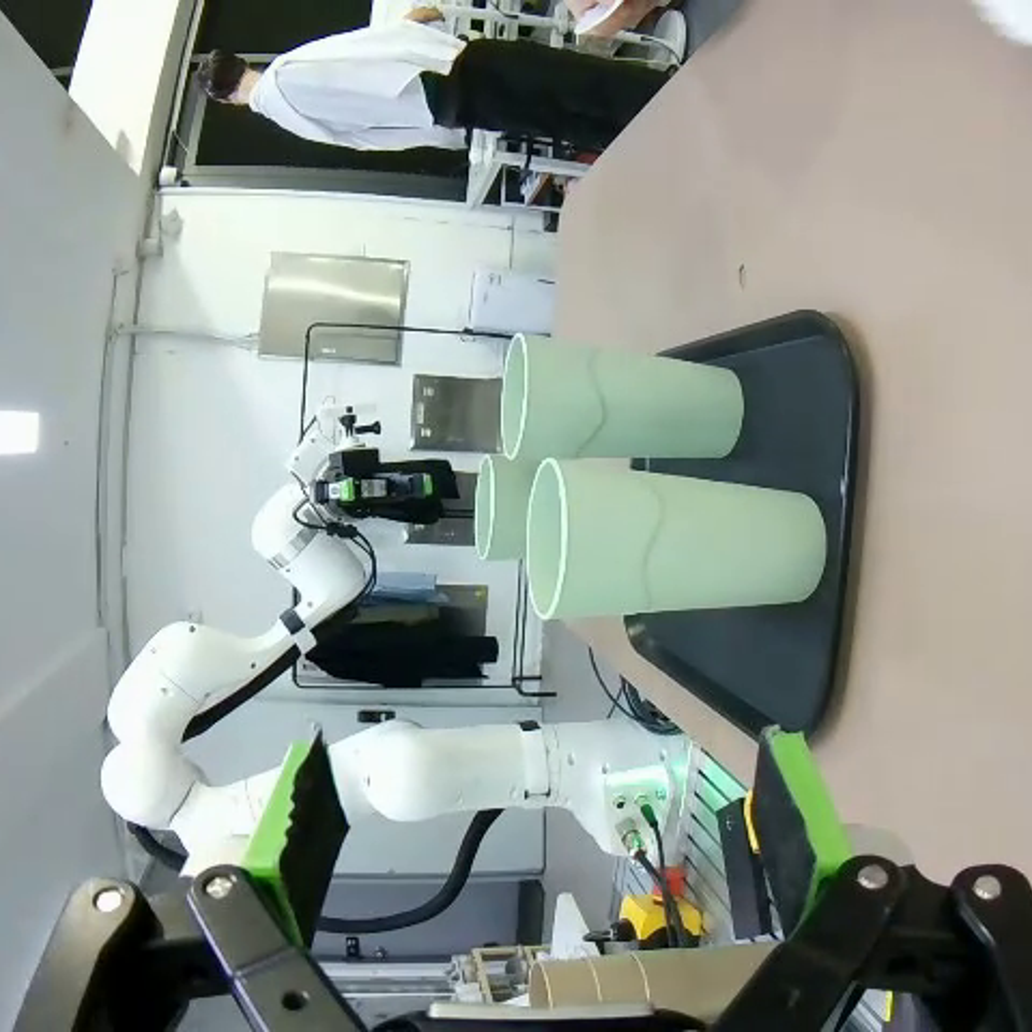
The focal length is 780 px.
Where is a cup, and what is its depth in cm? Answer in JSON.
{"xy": [575, 403], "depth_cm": 49.1}
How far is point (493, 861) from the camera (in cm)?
447.5
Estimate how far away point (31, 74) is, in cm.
241.5
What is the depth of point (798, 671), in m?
0.443
